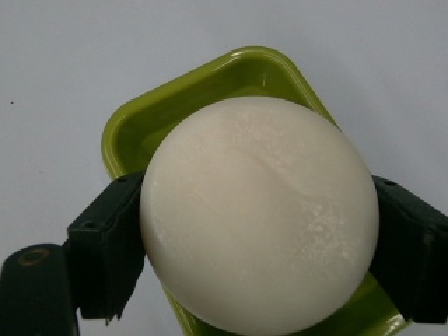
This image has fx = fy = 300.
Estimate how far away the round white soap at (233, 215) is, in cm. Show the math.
Real size: about 5.9 cm
Opposite edges: (140, 215), (377, 215)
Size in the image = 377 - 140 = 237 px
Depth = focal length * real size / size in the image = 300 * 5.9 / 237 = 7.5 cm
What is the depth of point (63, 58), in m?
0.178
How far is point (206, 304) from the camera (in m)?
0.071
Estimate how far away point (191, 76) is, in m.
0.132
